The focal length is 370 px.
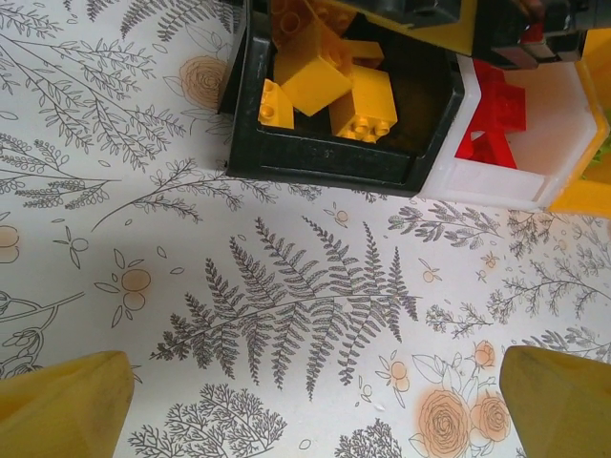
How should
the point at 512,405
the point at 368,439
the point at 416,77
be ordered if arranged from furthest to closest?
1. the point at 416,77
2. the point at 368,439
3. the point at 512,405

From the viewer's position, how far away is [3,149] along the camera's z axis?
0.569 feet

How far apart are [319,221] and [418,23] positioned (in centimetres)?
13.6

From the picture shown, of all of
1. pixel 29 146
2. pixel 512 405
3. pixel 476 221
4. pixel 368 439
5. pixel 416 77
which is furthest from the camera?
pixel 476 221

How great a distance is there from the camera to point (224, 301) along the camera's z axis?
19.3 centimetres

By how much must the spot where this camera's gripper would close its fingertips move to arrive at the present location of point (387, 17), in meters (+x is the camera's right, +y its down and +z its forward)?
(0.021, -0.096, 0.013)

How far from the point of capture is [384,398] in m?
0.212

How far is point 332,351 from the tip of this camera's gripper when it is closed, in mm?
120

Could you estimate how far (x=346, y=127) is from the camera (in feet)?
0.754

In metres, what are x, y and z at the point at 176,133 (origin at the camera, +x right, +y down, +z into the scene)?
(-0.076, -0.055, 0.211)

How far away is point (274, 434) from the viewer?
0.183 m

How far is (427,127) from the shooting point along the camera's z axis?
0.698 feet

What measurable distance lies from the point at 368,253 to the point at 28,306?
0.587ft

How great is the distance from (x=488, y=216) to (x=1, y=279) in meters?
0.310

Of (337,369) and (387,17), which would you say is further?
(337,369)

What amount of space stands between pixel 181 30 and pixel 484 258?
0.866 feet

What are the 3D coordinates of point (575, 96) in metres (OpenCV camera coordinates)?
(0.185, -0.092, 0.256)

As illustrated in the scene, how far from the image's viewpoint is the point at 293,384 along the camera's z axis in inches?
7.65

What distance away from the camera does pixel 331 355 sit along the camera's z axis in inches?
8.17

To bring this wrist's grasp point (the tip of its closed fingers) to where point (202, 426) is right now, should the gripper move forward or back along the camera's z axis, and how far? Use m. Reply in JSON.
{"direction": "forward", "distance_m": 0.078}

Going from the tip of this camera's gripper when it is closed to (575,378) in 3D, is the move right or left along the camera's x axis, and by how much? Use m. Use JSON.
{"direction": "right", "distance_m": 0.050}

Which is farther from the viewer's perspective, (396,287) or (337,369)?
(396,287)

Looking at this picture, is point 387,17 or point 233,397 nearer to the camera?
point 387,17

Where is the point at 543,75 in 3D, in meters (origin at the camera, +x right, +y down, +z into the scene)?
(0.177, -0.116, 0.277)

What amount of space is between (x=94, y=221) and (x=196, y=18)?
151mm

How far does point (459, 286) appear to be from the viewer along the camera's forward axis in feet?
0.856

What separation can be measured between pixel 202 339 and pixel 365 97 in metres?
0.166
